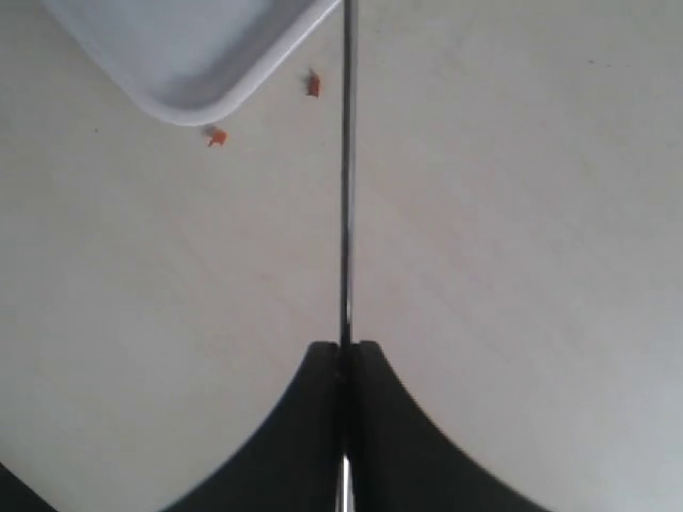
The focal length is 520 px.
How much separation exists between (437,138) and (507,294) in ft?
0.242

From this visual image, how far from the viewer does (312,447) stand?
0.249 ft

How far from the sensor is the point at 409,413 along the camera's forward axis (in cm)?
8.6

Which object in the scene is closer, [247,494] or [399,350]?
[247,494]

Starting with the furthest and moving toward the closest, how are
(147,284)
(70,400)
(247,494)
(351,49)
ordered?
(70,400) > (147,284) > (351,49) > (247,494)

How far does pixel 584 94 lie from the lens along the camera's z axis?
19.7 centimetres

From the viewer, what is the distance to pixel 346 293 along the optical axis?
23.7 cm

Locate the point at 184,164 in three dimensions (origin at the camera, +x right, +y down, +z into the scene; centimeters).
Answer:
(-6.8, -3.1, 23.0)

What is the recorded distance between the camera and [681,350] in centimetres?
22.1

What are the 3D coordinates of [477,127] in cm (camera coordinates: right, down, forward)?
(5.4, -4.2, 20.7)

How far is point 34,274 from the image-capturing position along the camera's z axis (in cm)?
26.0

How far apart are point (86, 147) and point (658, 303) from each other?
0.252 m

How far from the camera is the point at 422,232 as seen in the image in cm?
22.3

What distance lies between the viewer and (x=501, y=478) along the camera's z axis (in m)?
0.253

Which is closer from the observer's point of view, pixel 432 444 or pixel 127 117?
pixel 432 444

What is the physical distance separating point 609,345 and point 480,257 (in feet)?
0.218

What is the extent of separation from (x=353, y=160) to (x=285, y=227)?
4.3cm

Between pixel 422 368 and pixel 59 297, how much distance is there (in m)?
0.180

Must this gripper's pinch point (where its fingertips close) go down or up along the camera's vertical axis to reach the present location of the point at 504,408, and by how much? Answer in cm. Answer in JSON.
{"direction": "down", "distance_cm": 4.5}

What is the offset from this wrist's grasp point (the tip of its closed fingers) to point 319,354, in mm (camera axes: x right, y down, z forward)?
(-6, -9, -12)

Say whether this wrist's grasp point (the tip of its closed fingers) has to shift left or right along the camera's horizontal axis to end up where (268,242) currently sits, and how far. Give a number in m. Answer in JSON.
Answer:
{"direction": "left", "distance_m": 0.033}

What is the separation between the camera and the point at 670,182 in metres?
0.202

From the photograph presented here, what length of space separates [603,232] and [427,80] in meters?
0.092

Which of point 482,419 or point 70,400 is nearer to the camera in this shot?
point 482,419

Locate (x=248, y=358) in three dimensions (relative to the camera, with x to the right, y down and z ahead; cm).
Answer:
(-4.4, 6.0, 25.6)

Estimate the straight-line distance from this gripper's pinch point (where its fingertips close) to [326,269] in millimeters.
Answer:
116

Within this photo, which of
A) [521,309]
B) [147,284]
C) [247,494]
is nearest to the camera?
[247,494]
